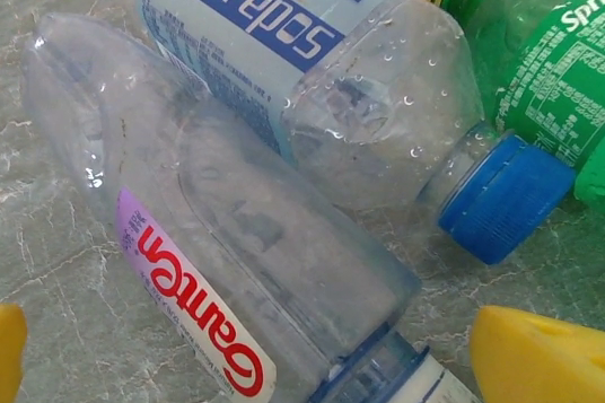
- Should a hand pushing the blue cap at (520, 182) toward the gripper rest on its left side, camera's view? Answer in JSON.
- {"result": "no"}
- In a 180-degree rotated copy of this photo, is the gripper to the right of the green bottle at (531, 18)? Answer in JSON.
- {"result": "yes"}
